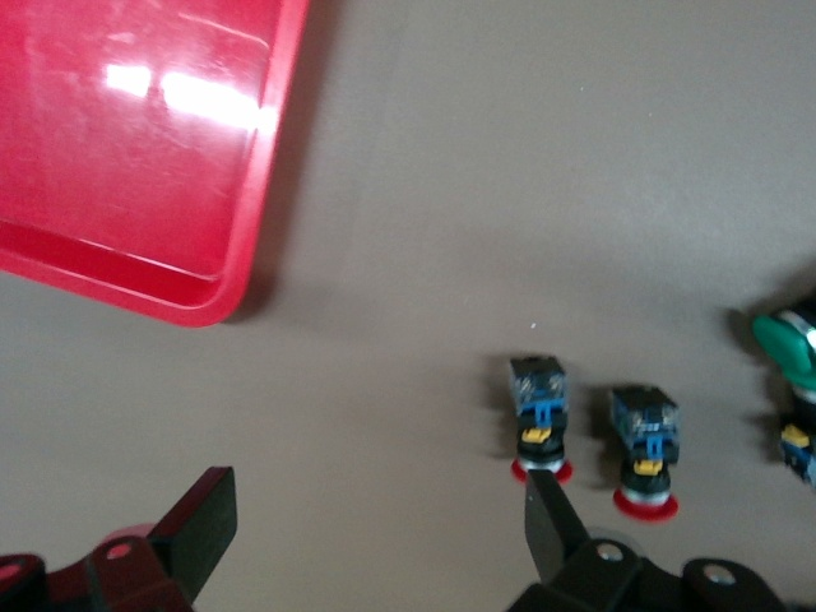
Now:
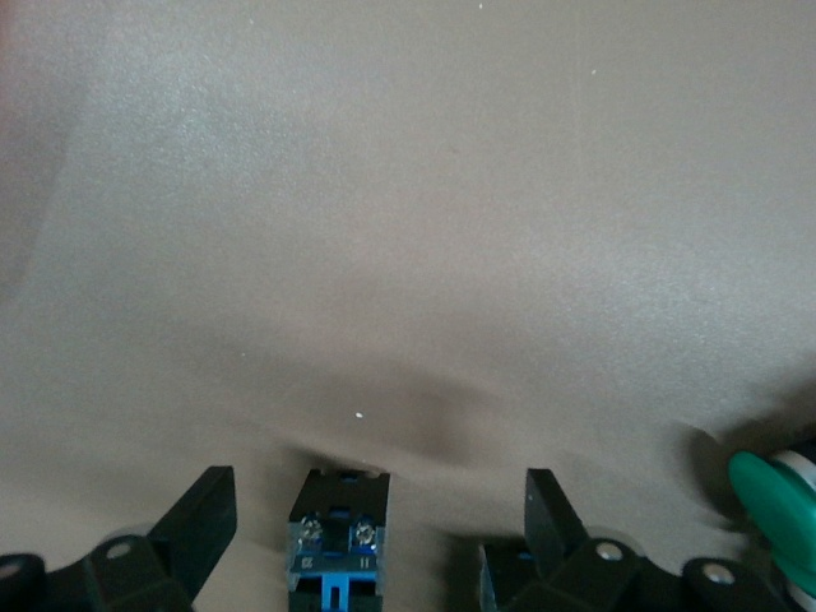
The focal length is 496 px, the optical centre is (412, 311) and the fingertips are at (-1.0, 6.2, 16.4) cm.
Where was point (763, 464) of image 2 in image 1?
[769, 320]
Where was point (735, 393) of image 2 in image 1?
[752, 284]
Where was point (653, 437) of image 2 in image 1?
[705, 317]
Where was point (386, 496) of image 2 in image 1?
[559, 365]
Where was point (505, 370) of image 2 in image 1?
[614, 289]
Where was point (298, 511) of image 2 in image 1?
[517, 375]
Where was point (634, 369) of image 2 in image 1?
[689, 279]
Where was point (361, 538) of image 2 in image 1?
[553, 384]
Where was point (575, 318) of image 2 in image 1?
[652, 254]
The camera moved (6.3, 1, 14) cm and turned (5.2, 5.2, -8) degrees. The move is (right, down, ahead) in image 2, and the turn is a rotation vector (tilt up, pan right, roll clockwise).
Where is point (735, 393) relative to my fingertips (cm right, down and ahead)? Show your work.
In image 1: (752, 284)
Lens distortion: too large to triangulate
Estimated depth ~ 17.3 cm
Right of the camera = (x - centre x) * depth / focal length = (735 - 412) * 17.3 / 496 = 11.3 cm
Down from the camera = (y - centre y) * depth / focal length = (393 - 311) * 17.3 / 496 = 2.9 cm
From the fingertips = (right, down, depth) - fingertips = (11.3, 2.9, 17.3) - (-1.0, 6.2, 16.4) = (12.3, -3.3, 0.9) cm
Between the fingers? no
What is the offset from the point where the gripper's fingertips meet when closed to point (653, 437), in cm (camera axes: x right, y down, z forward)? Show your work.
In image 1: (705, 317)
Lens distortion: small
Without the rotation = (705, 317) rotated by (-5.2, -5.2, 8) degrees = (643, 397)
Disparity in y = 397 - 437 = -40 px
Pixels from centre = 397 - 311 = 86 px
Depth = (focal length * move down - pixels from centre * move ahead) / disparity = (496 * 1 - 86 * 14) / (-40) = (496 - 1204) / (-40) = -708 / (-40) = 17.7 cm
Right of the camera = (x - centre x) * depth / focal length = (653 - 412) * 17.7 / 496 = 8.6 cm
Down from the camera = (y - centre y) * depth / focal length = (437 - 311) * 17.7 / 496 = 4.5 cm
From the fingertips = (right, down, depth) - fingertips = (8.6, 4.5, 17.7) - (-1.0, 6.2, 16.4) = (9.6, -1.7, 1.3) cm
Between the fingers? no
